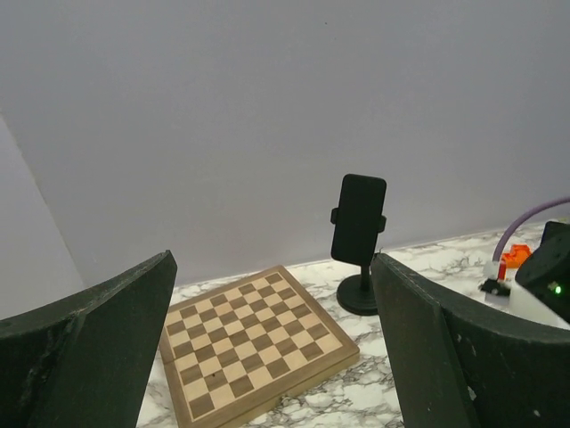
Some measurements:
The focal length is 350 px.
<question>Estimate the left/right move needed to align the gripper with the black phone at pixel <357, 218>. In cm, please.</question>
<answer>11.9 centimeters to the right</answer>
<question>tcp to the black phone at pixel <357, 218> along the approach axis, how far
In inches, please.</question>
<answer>10.9 inches</answer>
